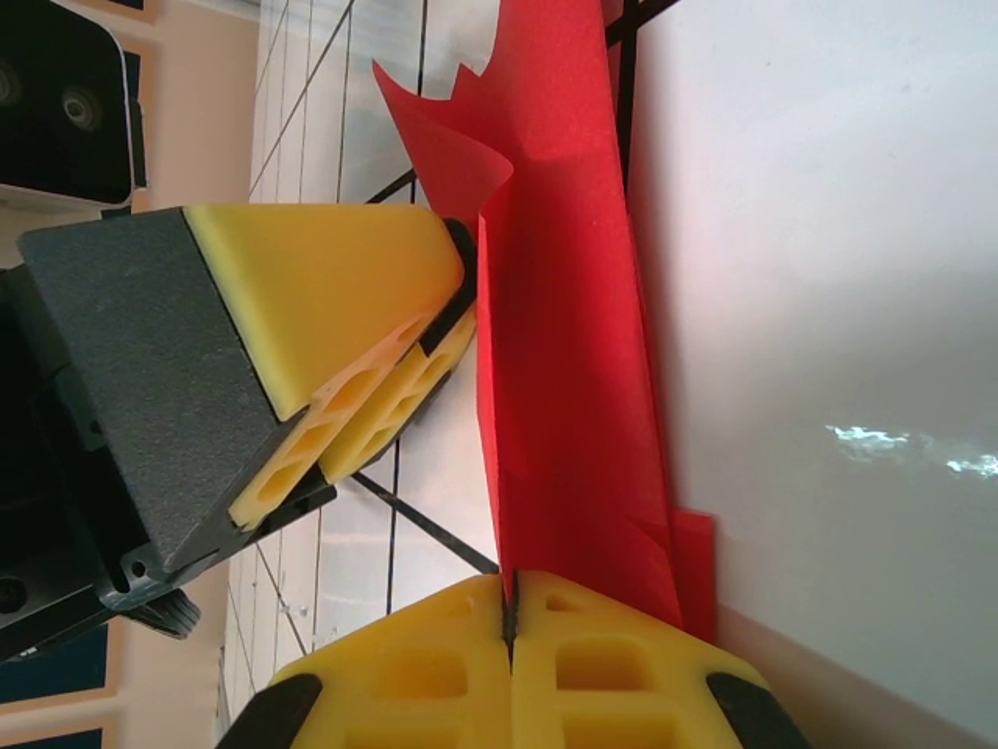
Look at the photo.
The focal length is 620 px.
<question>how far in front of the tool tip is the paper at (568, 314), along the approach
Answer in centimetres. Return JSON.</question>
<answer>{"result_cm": 3}</answer>
